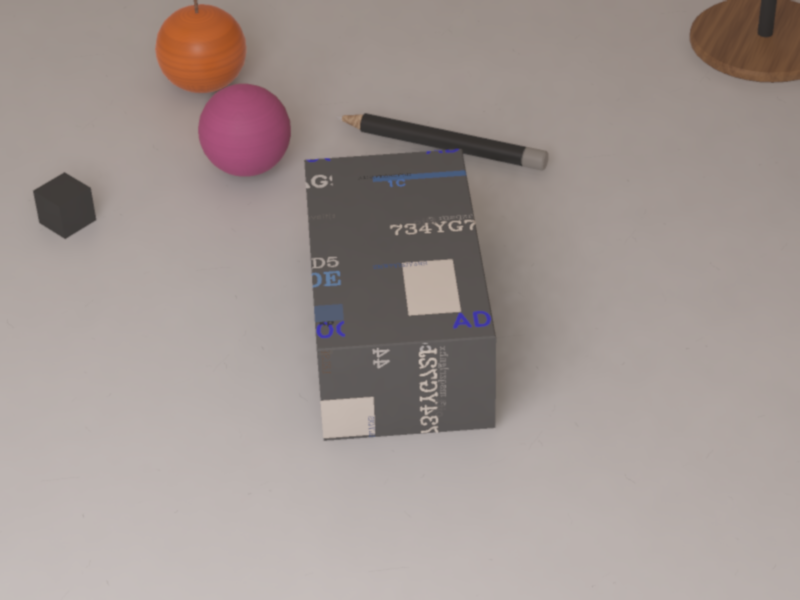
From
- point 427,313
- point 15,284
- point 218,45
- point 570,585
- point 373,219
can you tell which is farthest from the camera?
point 218,45

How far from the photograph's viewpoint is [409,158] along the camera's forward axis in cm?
104.2

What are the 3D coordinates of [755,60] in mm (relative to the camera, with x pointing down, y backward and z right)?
(-160, -1214, 238)

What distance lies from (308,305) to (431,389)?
0.132m

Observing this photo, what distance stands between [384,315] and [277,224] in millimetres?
189

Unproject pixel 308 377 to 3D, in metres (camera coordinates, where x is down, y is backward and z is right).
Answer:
(0.043, -0.999, -0.050)

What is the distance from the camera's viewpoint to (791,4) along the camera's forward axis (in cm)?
126.7

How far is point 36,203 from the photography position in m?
1.101

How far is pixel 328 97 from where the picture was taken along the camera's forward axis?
3.966 ft

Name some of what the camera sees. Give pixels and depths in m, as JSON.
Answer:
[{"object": "box", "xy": [399, 296], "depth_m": 0.948}, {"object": "ball", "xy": [244, 130], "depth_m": 1.103}]

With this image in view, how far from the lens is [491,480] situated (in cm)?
93.5

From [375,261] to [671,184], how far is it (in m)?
0.243

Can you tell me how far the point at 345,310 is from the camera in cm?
94.1

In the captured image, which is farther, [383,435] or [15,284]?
[15,284]

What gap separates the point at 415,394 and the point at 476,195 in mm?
215

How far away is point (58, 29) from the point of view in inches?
50.55

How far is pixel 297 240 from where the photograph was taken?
1.092 meters
